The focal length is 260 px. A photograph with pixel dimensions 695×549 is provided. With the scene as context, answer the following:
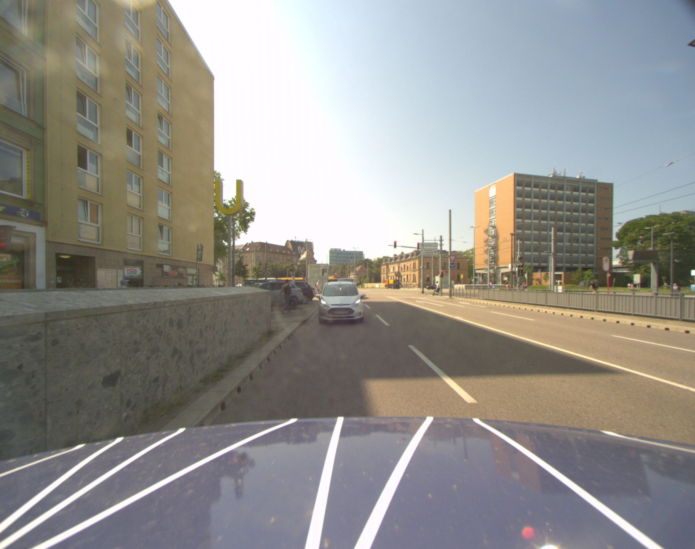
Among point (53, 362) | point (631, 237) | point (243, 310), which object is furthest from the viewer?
point (631, 237)

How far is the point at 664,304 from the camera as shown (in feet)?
30.9

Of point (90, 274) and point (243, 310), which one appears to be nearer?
point (243, 310)

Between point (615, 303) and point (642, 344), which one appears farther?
point (615, 303)

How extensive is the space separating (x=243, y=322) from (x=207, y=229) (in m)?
24.1

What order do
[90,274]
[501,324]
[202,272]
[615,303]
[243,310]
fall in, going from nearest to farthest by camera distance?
[243,310], [501,324], [615,303], [90,274], [202,272]

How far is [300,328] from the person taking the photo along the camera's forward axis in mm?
9155

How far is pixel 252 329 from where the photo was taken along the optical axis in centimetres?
600

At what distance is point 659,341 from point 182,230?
88.7 ft

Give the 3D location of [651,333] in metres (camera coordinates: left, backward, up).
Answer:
(-10.07, -8.99, -1.99)

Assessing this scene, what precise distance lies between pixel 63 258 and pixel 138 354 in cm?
1601

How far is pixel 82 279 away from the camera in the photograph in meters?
14.1

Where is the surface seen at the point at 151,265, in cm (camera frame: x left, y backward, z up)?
(1370, -1806, 63)

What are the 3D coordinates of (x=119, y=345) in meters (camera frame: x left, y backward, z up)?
(2.10, -2.34, -0.66)

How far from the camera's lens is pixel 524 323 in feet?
35.1

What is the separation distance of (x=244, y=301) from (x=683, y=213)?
111 metres

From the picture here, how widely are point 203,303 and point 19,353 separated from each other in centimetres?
261

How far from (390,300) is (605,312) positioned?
13.3m

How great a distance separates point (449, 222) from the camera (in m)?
27.8

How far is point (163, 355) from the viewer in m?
2.97

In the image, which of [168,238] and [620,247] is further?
[620,247]

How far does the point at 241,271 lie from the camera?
3935 cm

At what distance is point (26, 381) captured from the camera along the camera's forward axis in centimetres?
163
